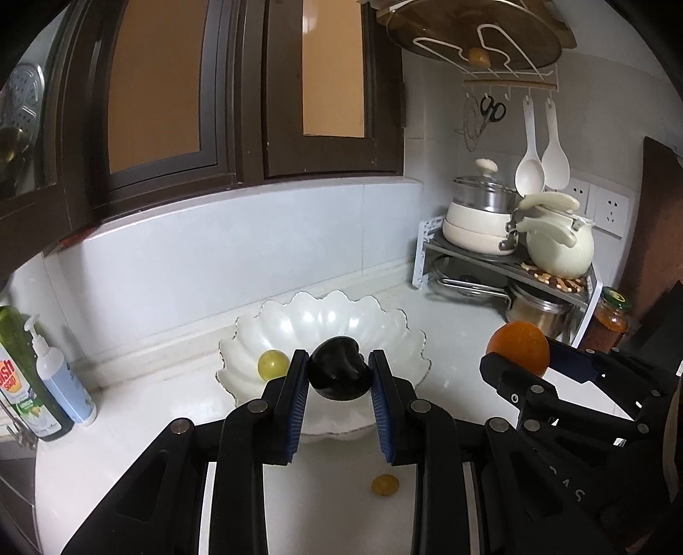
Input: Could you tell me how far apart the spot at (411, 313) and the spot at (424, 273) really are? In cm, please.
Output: 12.3 cm
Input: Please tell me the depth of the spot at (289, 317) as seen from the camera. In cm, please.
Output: 43.8 cm
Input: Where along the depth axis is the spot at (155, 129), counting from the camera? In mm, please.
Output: 337 mm
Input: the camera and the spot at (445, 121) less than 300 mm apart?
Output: No
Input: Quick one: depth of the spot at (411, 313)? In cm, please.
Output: 52.6 cm
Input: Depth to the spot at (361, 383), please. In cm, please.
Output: 10.3 cm
